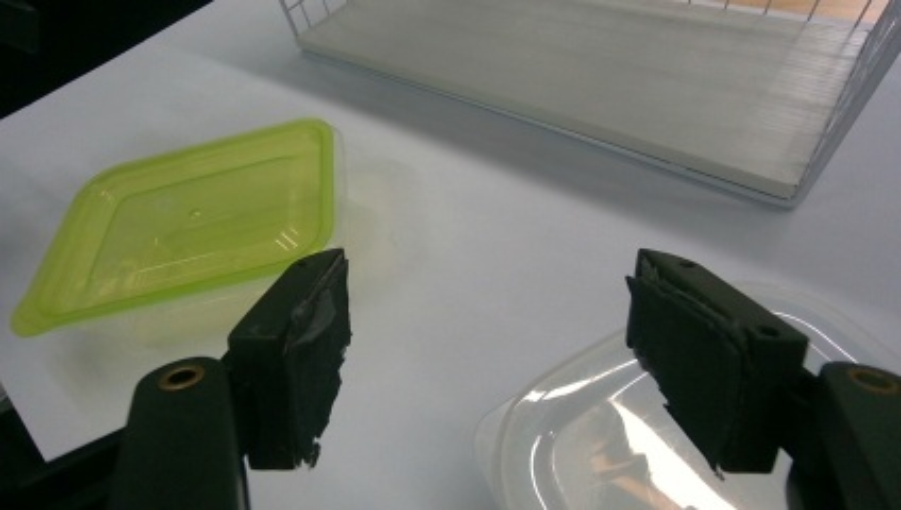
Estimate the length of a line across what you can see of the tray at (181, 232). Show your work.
Real size ≈ 15.3 cm
Opposite edges: (44, 258), (335, 184)
Size in the image = √((335 − 44)² + (258 − 184)²) = 300 px
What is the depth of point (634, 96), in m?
0.286
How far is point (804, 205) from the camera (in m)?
0.235
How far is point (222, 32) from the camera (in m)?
0.470
